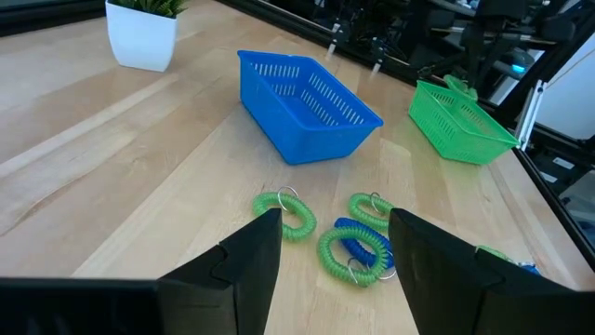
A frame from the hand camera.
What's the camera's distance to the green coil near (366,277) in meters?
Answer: 0.241 m
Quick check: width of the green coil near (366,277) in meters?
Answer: 0.061 m
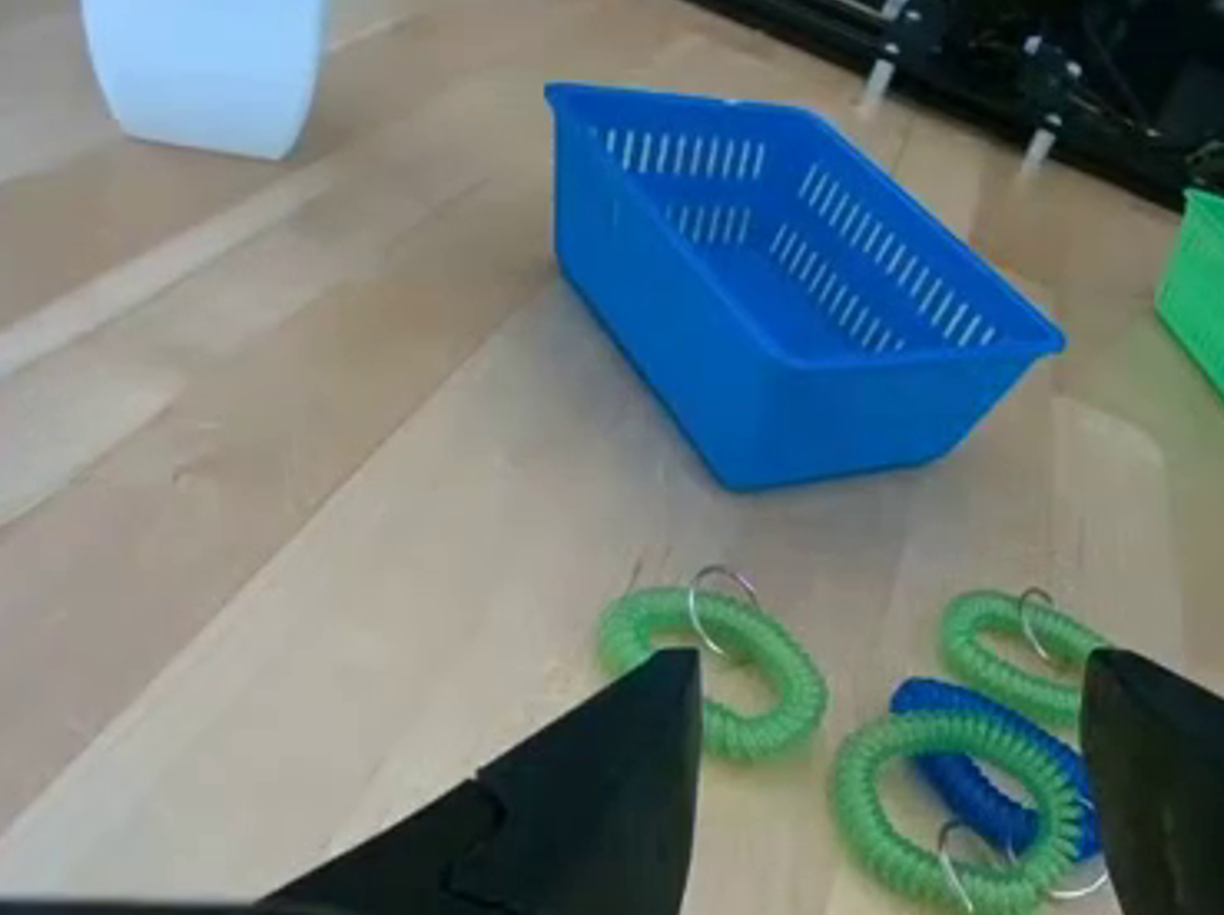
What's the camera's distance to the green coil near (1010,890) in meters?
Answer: 0.241 m
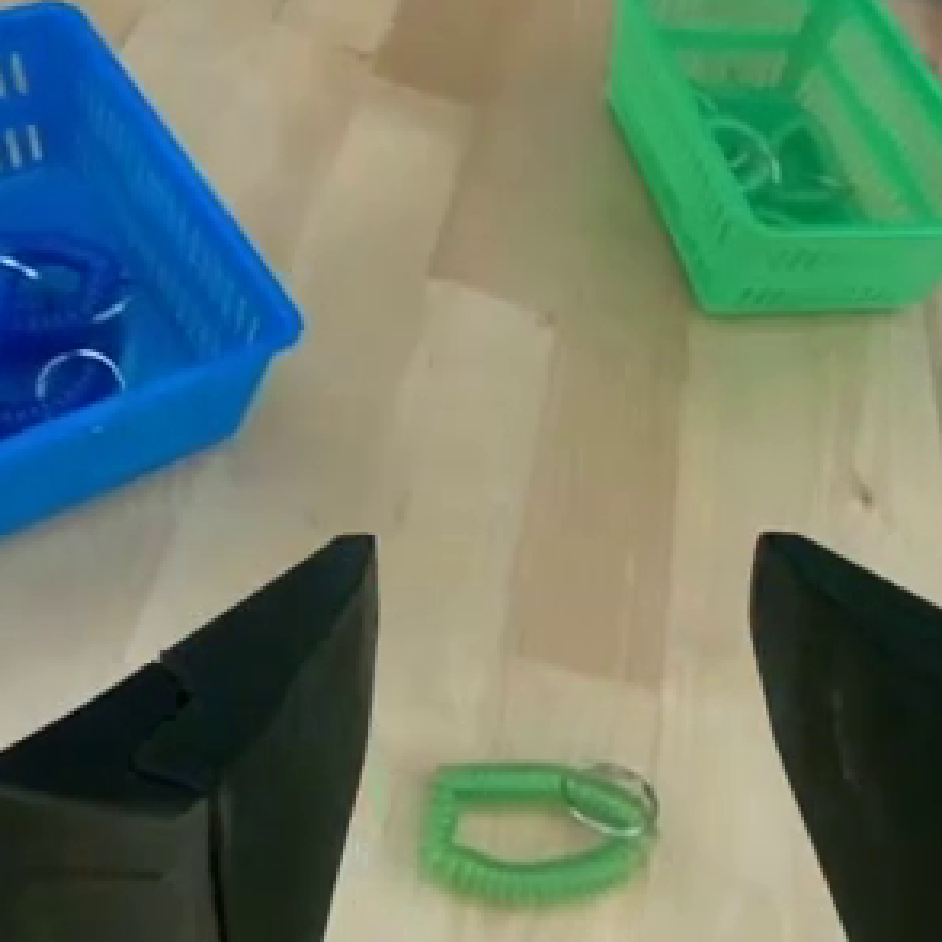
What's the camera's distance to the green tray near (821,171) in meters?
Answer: 0.446 m
